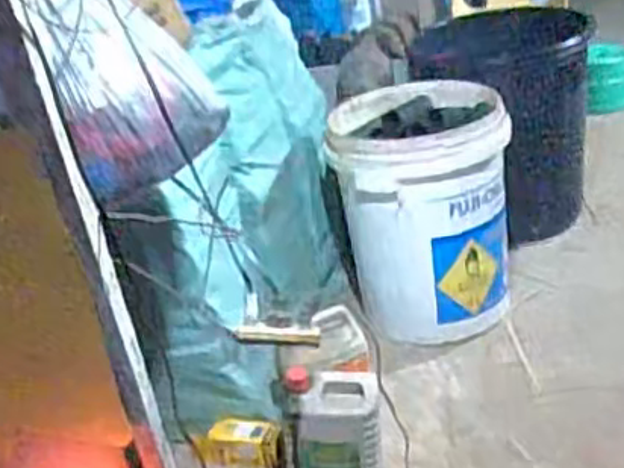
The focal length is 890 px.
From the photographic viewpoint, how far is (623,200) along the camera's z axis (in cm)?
229.0

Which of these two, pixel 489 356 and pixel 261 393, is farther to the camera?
pixel 489 356

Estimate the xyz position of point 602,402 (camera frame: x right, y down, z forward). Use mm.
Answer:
(575, 333, 1744)

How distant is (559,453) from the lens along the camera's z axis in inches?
66.90

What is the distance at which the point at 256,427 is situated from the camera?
65.51 inches

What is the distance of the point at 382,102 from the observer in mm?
1945

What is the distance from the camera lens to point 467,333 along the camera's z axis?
1873 millimetres

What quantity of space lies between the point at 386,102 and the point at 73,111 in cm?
99.5

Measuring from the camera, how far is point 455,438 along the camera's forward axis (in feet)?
5.782

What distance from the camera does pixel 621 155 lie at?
2497mm

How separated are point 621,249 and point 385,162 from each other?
0.777 metres

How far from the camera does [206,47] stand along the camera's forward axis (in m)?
1.659

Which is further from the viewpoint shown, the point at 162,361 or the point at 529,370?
the point at 529,370

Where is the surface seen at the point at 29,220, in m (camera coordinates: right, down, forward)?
(-0.383, -0.018, 1.218)

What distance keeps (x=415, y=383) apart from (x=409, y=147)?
1.614 ft

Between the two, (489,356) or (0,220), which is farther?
(489,356)

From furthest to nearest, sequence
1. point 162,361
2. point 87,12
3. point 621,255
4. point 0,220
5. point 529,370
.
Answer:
point 621,255 → point 529,370 → point 162,361 → point 0,220 → point 87,12

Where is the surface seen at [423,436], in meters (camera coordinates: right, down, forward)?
(0.222, 0.404, 1.761)

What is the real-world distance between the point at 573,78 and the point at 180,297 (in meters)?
1.145

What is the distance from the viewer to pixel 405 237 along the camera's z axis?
71.29 inches

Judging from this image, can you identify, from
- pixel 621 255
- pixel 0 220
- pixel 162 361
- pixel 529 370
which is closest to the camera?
pixel 0 220

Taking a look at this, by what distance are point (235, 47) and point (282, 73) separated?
0.167m

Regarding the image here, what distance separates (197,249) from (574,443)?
816mm
